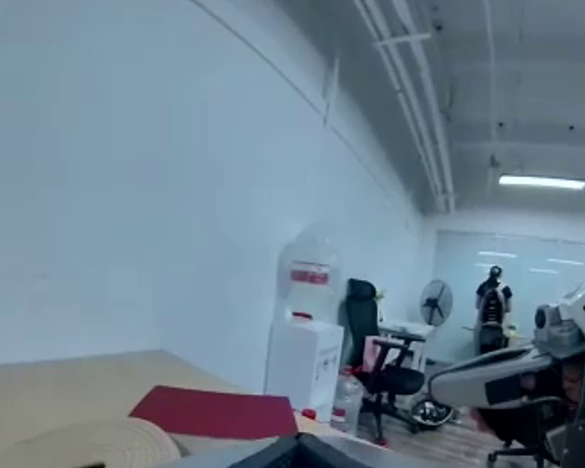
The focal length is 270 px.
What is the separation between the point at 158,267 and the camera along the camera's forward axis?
887 millimetres

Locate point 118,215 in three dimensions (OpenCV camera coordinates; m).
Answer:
(-0.541, -0.081, 0.785)

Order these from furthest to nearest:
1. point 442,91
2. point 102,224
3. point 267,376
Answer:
point 442,91, point 267,376, point 102,224

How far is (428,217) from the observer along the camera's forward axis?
4.954 metres

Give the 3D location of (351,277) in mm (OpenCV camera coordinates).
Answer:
(499, 357, 2230)

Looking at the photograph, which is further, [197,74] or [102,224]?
[197,74]

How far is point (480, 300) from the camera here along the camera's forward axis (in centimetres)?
306.2

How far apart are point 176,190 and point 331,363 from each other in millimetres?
1123

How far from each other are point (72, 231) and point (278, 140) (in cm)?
106.8

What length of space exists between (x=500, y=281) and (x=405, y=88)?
2680mm

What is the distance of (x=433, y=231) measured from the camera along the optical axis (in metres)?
4.836

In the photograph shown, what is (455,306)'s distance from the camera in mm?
4234

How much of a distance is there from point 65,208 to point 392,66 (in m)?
2.328

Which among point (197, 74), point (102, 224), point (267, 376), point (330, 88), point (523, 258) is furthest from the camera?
point (523, 258)

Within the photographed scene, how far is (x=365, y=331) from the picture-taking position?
204.6 cm

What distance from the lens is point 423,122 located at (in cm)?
255.1

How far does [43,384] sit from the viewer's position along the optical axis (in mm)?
413

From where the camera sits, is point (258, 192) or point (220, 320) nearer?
point (220, 320)

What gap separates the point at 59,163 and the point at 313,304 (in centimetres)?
118.7

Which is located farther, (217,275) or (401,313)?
(401,313)

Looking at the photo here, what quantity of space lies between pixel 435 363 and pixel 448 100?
4.084 meters

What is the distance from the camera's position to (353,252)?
2.251 meters

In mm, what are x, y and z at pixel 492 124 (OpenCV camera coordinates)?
(2904, -1777, 3539)
